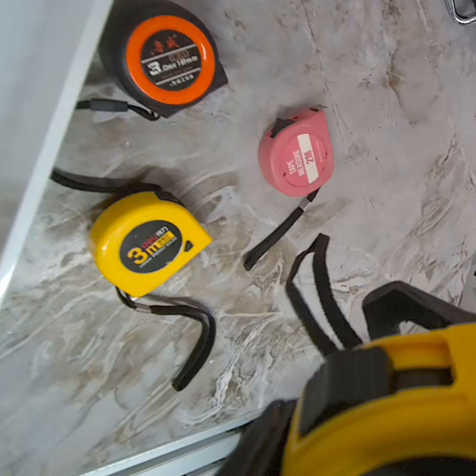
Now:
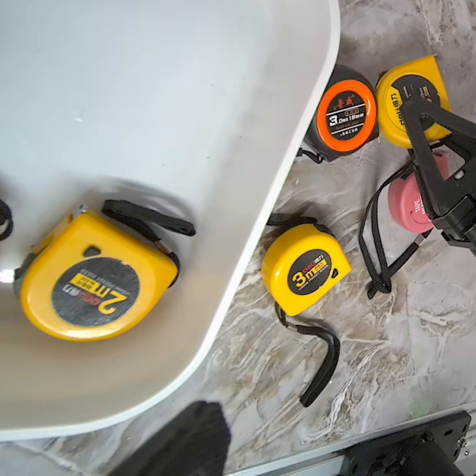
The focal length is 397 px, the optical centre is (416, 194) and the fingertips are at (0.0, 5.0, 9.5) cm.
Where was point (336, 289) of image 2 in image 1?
[203, 263]
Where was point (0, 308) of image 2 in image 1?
out of view
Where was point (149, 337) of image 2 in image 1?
out of view
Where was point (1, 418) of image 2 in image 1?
out of view
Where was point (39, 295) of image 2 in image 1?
out of view
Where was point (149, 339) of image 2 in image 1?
out of view
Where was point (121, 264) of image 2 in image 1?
out of view
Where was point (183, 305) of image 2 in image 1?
out of view
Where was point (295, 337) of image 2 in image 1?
[155, 318]
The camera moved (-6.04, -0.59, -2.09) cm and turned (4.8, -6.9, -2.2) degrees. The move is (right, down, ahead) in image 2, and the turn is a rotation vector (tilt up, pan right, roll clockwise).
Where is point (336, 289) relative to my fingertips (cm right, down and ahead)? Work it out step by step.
In image 1: (203, 263)
Lens distortion: small
Without the rotation = (203, 263) rotated by (-4.8, 6.9, 2.2) degrees = (255, 286)
Parallax in x = 255 - 336 = -81 px
Pixels from centre = 255 - 416 = -161 px
Depth = (focal length * move right - pixels from centre * move ahead) / parallax = (397 * (-6.04) - (-161) * (-2.09)) / (-81) = (-2397.88 - 336.49) / (-81) = -2734.37 / (-81) = 33.8 cm
Right of the camera ≈ -6.7 cm
Down from the camera ≈ 7.6 cm
From the fingertips = (right, down, depth) - fingertips = (-6.7, 7.6, 33.8) - (0.0, 5.0, 9.5) = (-6.7, 2.6, 24.3) cm
Is that point where the fingertips would close? no
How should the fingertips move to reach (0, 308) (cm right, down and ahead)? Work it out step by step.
In image 1: out of view, so can't triangulate
Estimated depth ≈ 19.5 cm
Right of the camera ≈ -20.5 cm
Down from the camera ≈ 5.2 cm
From the fingertips = (right, down, depth) - fingertips = (-20.5, 5.2, 19.5) - (0.0, 5.0, 9.5) = (-20.5, 0.2, 10.0) cm
Is that point where the fingertips would close? no
